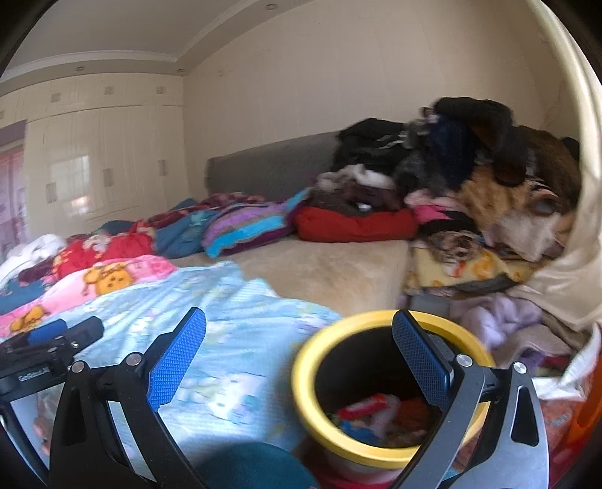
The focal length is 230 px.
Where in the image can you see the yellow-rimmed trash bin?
(375,451)

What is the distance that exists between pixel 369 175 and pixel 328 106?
108.2 cm

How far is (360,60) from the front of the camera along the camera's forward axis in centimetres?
136.1

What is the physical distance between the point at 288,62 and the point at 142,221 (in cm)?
190.4

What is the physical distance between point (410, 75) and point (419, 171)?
1.11 metres

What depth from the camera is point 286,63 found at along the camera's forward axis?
169.9 cm

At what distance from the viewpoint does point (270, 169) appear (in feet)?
6.11

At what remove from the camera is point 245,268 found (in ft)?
2.50

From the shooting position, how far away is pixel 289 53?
5.387 feet

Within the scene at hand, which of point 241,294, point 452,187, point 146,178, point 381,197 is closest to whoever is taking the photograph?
point 241,294

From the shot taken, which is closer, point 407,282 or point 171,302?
point 171,302

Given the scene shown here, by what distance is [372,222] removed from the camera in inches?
35.26

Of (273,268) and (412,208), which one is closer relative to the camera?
(273,268)

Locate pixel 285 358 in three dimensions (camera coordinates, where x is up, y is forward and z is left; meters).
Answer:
(-0.177, 0.336, 0.022)

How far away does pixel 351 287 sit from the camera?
0.57m

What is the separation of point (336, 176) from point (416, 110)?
3.138 feet

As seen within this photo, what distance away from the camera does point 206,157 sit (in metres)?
2.66

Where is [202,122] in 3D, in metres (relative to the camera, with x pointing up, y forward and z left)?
(1.640, 2.542, 1.283)
